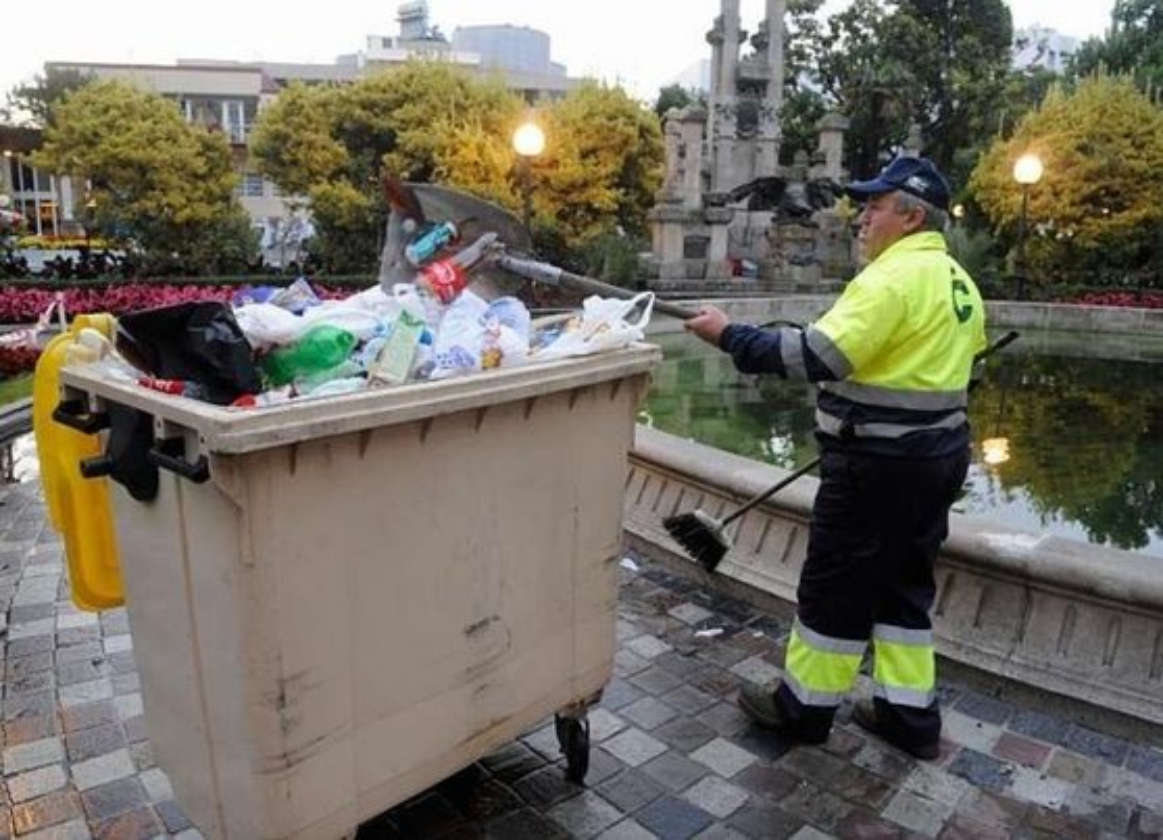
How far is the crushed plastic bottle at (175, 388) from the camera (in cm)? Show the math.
Edges: (137, 382), (204, 392)
Real size ≈ 14.8 cm
Size in the image = √((204 - 137)² + (392 - 382)²) = 68 px
Focal length ≈ 900 px
Distance = focal length · real size / size in the image = 900 · 14.8 / 68 = 195.9 cm
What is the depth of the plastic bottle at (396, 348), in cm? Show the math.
Edges: (412, 313), (375, 386)
Real size ≈ 19.4 cm
Size in the image = √((412 - 375)² + (386 - 313)²) = 82 px
Distance = focal length · real size / size in the image = 900 · 19.4 / 82 = 212.9 cm
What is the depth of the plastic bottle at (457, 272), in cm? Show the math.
Edges: (429, 294), (490, 232)
Real size ≈ 25.0 cm
Size in the image = √((490 - 429)² + (294 - 232)²) = 87 px
Distance = focal length · real size / size in the image = 900 · 25.0 / 87 = 258.6 cm
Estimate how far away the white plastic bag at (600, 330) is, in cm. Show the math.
Edges: (532, 349), (645, 335)
Real size ≈ 32.9 cm
Size in the image = √((645 - 532)² + (349 - 335)²) = 114 px
Distance = focal length · real size / size in the image = 900 · 32.9 / 114 = 259.7 cm
